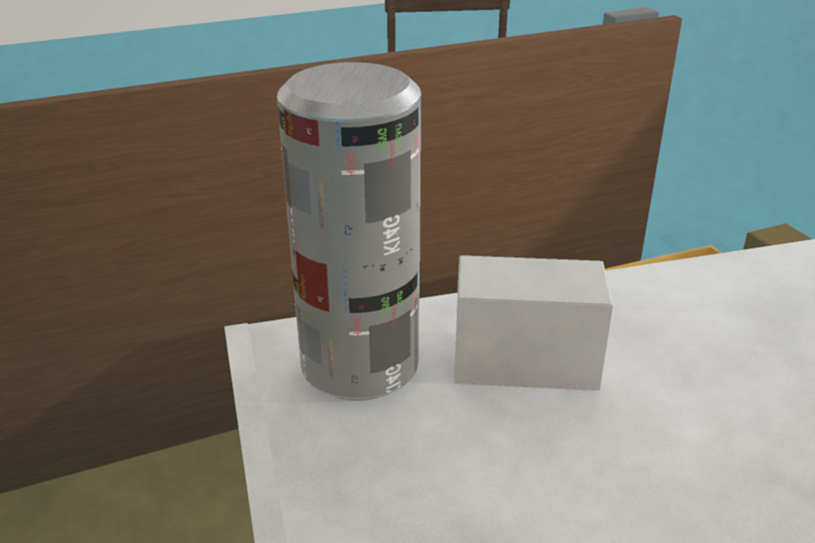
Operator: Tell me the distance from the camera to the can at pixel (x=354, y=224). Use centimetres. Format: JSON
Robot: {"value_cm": 31.1}
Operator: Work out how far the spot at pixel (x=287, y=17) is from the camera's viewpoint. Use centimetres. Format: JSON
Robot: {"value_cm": 502.7}
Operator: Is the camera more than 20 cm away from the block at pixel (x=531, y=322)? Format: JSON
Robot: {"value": true}
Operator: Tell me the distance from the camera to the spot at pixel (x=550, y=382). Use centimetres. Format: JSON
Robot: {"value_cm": 36.6}
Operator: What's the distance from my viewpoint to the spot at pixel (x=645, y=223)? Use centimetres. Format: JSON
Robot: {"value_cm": 148.3}
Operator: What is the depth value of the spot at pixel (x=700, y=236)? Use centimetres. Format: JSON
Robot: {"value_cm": 278.7}
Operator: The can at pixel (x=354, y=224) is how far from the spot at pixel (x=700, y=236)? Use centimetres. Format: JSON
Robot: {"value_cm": 266.8}
